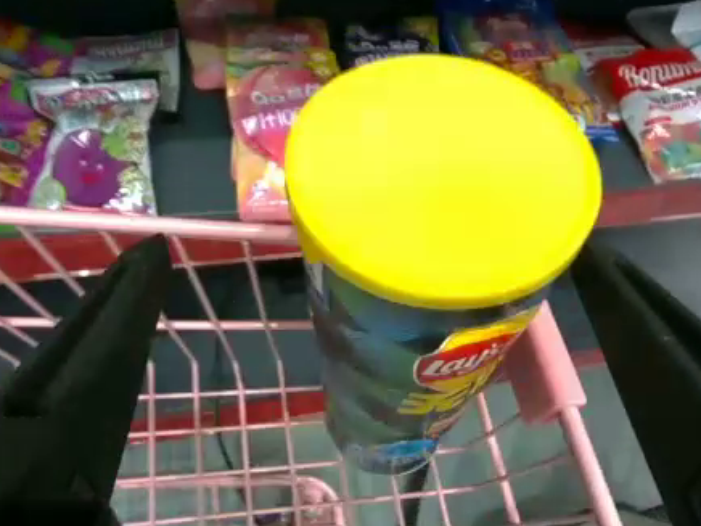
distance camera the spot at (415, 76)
13.1 centimetres

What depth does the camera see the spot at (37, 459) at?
7.1 centimetres

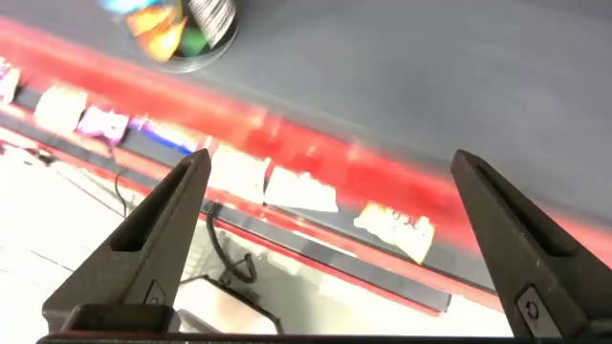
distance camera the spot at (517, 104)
19.8 centimetres

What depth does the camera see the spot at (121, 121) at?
68.1 centimetres

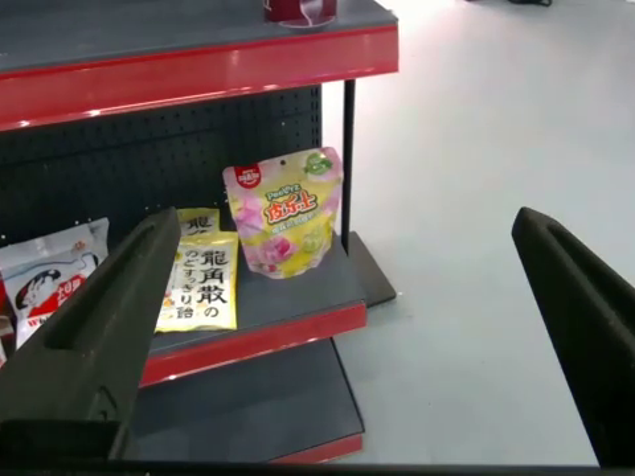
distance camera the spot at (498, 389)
114.1 centimetres

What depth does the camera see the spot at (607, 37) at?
260.0 centimetres

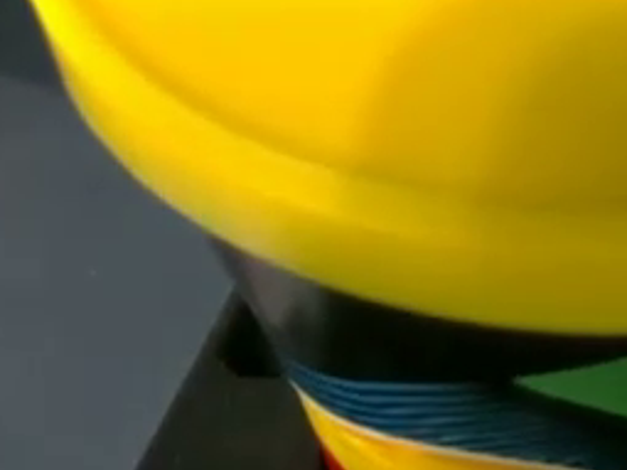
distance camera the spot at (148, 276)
28.1 centimetres

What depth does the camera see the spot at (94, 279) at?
28.3 centimetres

